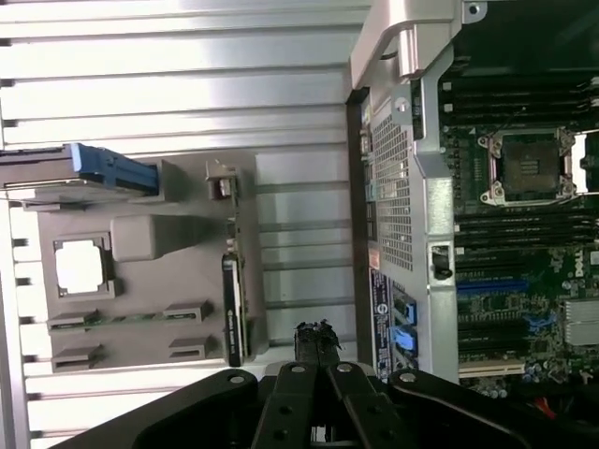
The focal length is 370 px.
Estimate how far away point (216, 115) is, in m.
0.37
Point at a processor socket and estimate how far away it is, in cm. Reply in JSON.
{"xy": [529, 159], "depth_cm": 36.1}
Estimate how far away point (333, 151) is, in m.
0.38
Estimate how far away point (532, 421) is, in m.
0.08
